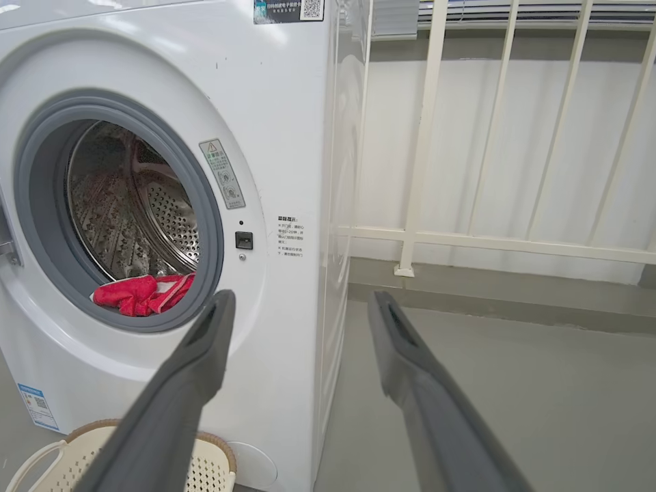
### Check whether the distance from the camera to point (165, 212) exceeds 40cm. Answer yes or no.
Yes

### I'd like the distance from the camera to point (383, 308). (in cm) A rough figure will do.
Maybe 10cm.

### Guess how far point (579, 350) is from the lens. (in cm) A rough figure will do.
That's 102cm.

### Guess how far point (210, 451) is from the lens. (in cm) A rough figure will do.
It's about 48cm away.

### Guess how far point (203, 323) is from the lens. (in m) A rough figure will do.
It's 0.09m away.

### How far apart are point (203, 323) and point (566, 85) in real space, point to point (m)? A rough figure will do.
It's about 1.33m.

